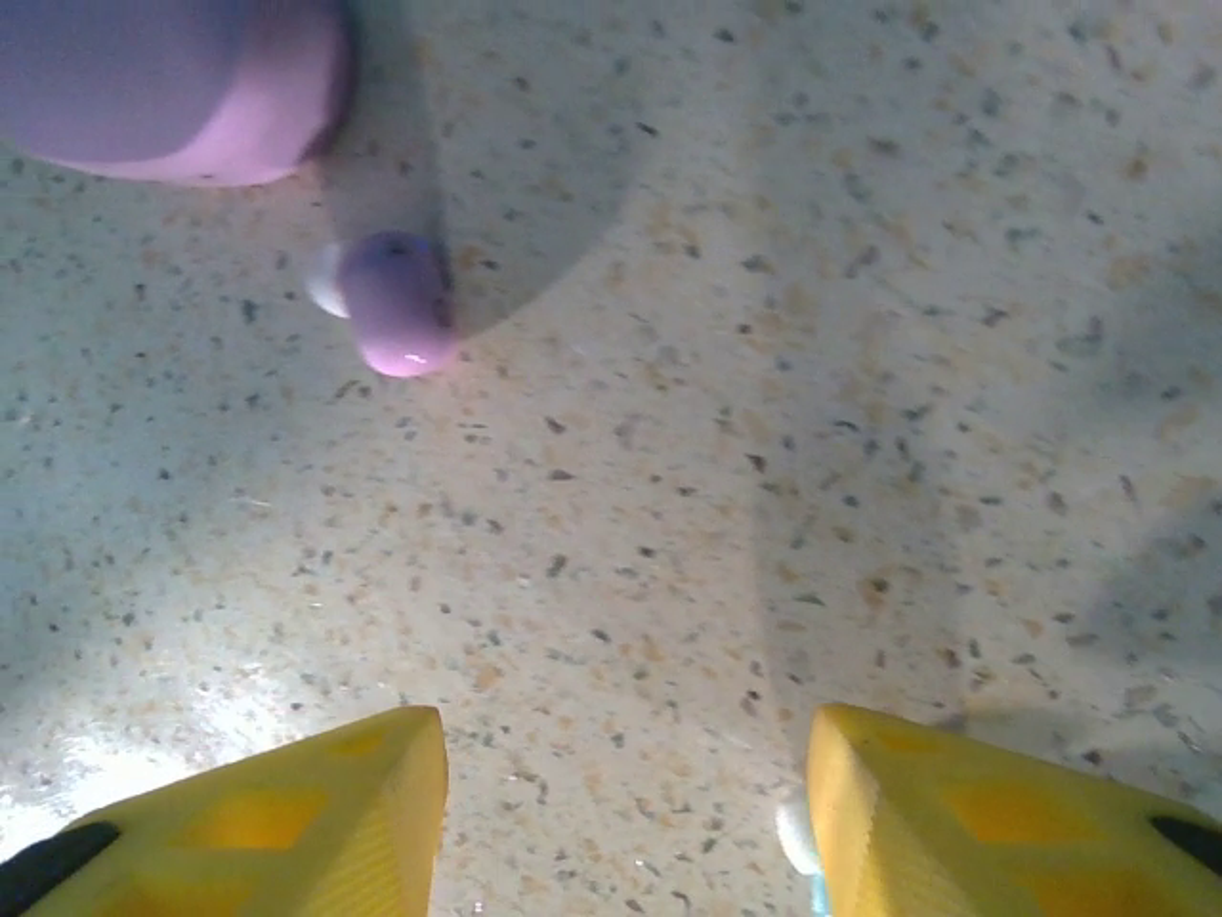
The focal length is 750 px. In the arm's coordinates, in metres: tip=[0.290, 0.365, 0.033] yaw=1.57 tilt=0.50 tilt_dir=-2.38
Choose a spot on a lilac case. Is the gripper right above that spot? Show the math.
Lilac case: pixel (172, 86)
Going straight down, the gripper lands at: (674, 681)
Error right in the picture ≈ -0.063 m
Error up in the picture ≈ 0.086 m
Picture right, in the arm's axes = (cos(yaw), sin(yaw)) = (cos(1.57), sin(1.57)) = (0.001, 1.000)
Picture up, in the arm's axes = (-sin(yaw), cos(yaw)) = (-1.000, 0.001)
Move = error right · picture right + error up · picture up = -0.063 · (0.001, 1.000) + 0.086 · (-1.000, 0.001) = (-0.086, -0.063) m
Target = tip + move = (0.290, 0.365) + (-0.086, -0.063) = (0.204, 0.302) m
Distance to move = √((-0.086)² + (-0.063)²) = 0.107 m
Lined up (within 0.02 m)? 0.107 ≥ 0.02, so no
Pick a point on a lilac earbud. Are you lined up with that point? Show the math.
Lilac earbud: pixel (392, 306)
Going straight down, the gripper lands at: (674, 681)
Error right in the picture ≈ -0.038 m
Error up in the picture ≈ 0.056 m
Picture right, in the arm's axes = (cos(yaw), sin(yaw)) = (cos(1.57), sin(1.57)) = (0.001, 1.000)
Picture up, in the arm's axes = (-sin(yaw), cos(yaw)) = (-1.000, 0.001)
Move = error right · picture right + error up · picture up = -0.038 · (0.001, 1.000) + 0.056 · (-1.000, 0.001) = (-0.056, -0.038) m
Target = tip + move = (0.290, 0.365) + (-0.056, -0.038) = (0.234, 0.327) m
Distance to move = √((-0.056)² + (-0.038)²) = 0.068 m
Lined up (within 0.02 m)? 0.068 ≥ 0.02, so no
